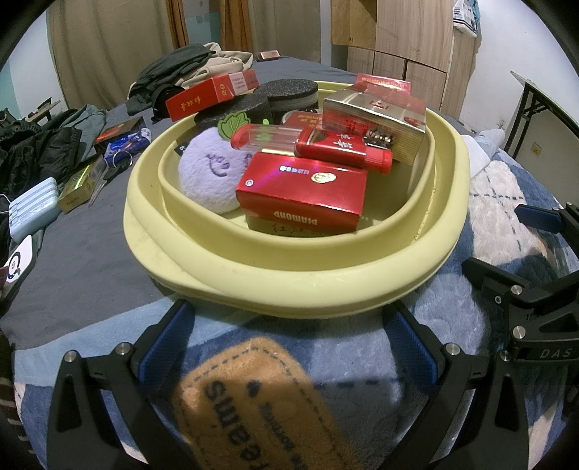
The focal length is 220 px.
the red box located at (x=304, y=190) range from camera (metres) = 0.090
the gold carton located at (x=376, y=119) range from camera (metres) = 0.092
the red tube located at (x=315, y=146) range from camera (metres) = 0.094
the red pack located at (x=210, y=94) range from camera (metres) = 0.138
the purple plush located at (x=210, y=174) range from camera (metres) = 0.127
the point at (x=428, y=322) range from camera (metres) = 0.093
